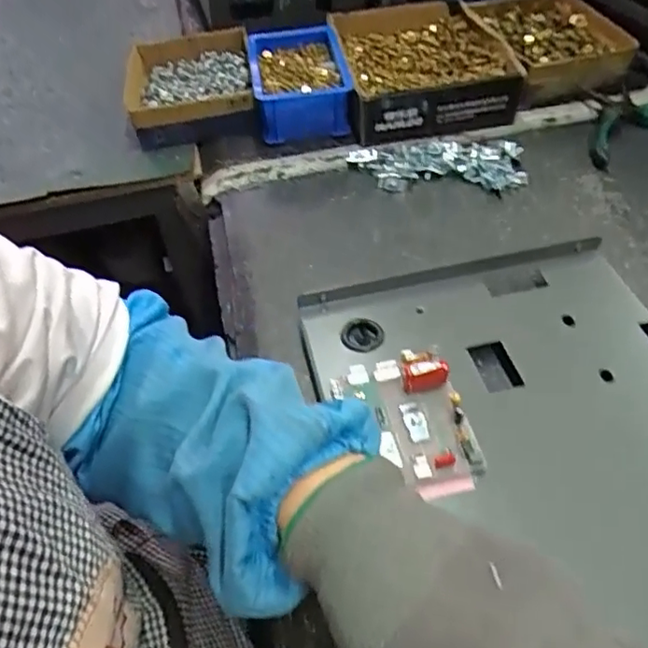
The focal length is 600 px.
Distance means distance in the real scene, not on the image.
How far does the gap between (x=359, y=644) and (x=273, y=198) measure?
420 mm

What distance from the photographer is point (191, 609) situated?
0.384 meters

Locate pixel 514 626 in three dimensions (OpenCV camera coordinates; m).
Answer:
(0.064, 0.101, 0.201)

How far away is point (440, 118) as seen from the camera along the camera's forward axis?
0.546 metres

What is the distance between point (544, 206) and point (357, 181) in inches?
6.39

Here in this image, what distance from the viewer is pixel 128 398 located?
303 mm

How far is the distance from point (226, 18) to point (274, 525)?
69.5 cm

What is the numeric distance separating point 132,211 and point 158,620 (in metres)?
0.432

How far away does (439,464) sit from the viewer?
0.330 meters

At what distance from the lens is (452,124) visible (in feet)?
1.827

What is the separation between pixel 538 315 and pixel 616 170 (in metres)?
0.213

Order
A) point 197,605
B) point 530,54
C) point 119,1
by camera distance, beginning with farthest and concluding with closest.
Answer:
point 119,1 > point 530,54 > point 197,605

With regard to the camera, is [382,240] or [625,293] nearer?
[625,293]

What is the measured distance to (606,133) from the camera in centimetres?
54.6

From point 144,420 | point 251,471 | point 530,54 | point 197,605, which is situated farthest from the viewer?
point 530,54

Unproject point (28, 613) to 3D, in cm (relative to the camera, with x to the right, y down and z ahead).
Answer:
(-10.1, 9.9, 20.4)

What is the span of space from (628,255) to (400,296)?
0.626 ft

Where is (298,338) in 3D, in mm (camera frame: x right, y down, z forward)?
(-18, 10, 425)

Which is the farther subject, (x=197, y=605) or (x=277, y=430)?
(x=197, y=605)

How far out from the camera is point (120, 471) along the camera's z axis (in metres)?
0.302

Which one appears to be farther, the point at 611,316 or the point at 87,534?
the point at 611,316

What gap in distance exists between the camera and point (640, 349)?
0.389 meters

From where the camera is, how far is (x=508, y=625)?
0.661 ft
